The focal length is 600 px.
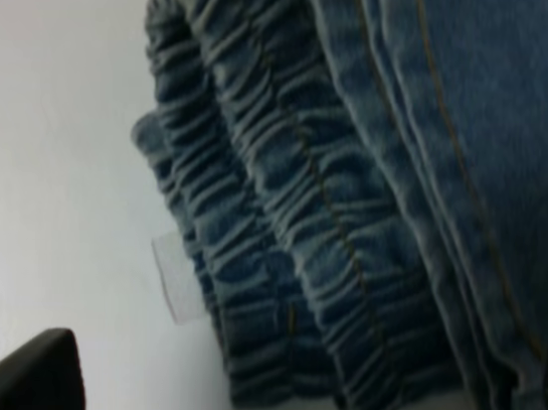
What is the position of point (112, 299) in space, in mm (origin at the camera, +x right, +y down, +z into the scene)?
(-40, 24, 153)

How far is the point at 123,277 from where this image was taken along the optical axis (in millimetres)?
154

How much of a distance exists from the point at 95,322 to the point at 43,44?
7.6cm

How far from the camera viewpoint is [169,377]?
0.492 ft

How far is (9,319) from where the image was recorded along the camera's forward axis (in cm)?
14.8

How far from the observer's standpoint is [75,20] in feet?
0.552

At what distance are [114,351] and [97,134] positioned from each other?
56mm

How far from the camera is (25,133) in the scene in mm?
159

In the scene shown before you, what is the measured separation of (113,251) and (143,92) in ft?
0.144

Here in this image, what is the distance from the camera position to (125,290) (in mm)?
153

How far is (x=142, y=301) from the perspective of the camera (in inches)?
6.04

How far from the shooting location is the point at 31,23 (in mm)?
167

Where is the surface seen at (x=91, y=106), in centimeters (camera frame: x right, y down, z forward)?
(-4.8, -2.6, 16.3)

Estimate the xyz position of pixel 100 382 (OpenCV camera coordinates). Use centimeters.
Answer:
(-4.2, 4.3, 14.7)

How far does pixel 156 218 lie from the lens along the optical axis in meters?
0.158

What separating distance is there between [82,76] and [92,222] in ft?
0.132

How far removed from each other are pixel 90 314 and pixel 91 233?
0.066ft
